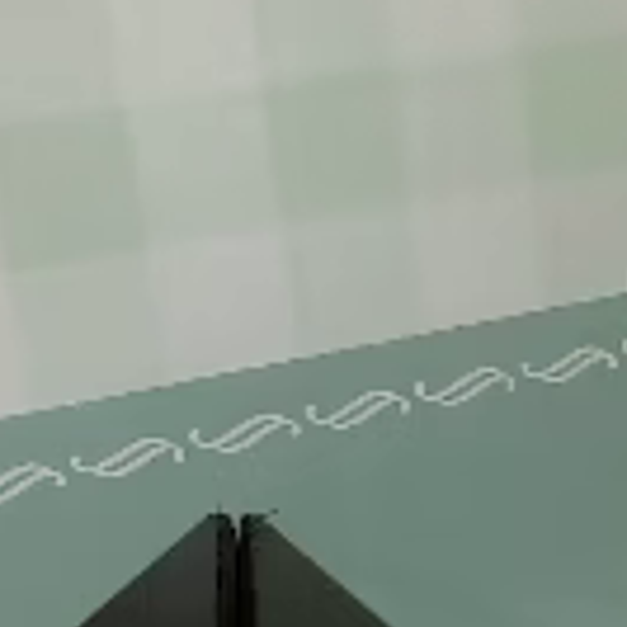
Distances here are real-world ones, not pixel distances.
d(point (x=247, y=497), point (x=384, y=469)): 43mm
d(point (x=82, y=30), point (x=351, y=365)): 121mm
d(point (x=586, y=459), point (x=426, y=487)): 54mm
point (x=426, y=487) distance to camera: 346mm
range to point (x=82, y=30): 304mm
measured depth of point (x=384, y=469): 342mm
